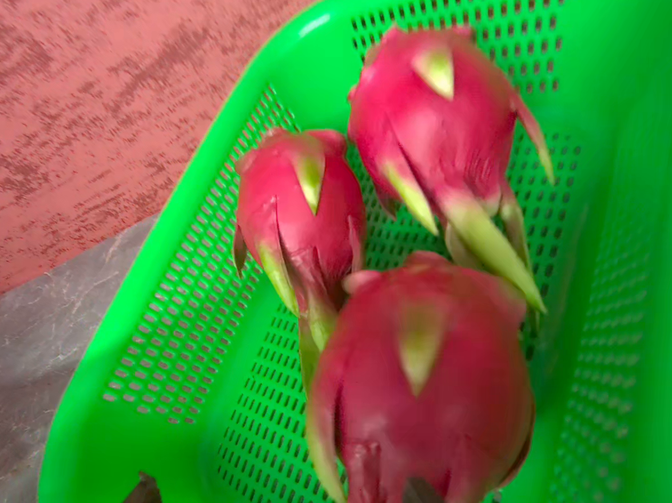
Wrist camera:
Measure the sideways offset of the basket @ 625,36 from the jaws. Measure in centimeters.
right: 17.5 cm
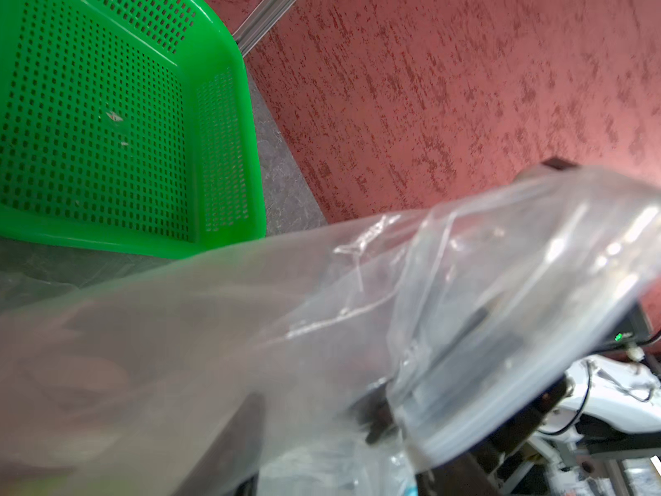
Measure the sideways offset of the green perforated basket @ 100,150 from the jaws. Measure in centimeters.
left: 26.3 cm
